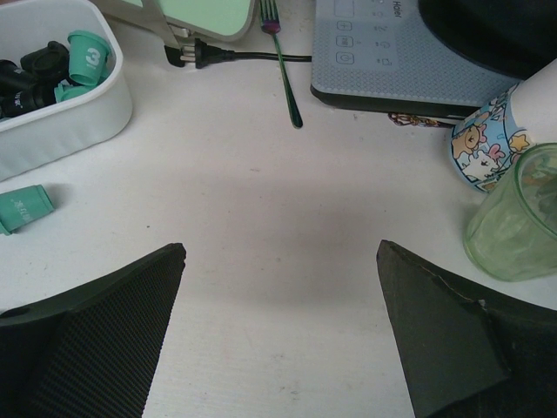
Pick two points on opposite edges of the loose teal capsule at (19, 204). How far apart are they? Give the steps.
Physical span ≈ 2.8 cm
Endpoints: (12, 191), (29, 223)
Span in the image = √((29 - 12)² + (223 - 191)²) = 36 px
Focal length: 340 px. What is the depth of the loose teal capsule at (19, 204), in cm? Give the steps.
Distance = focal length × physical span / span in the image = 340 × 2.8 / 36 = 26.4 cm
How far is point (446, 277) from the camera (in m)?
0.100
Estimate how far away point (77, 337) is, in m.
0.076
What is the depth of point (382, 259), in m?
0.145
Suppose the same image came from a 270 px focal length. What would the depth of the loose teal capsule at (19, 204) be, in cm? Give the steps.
Distance = focal length × physical span / span in the image = 270 × 2.8 / 36 = 21.0 cm
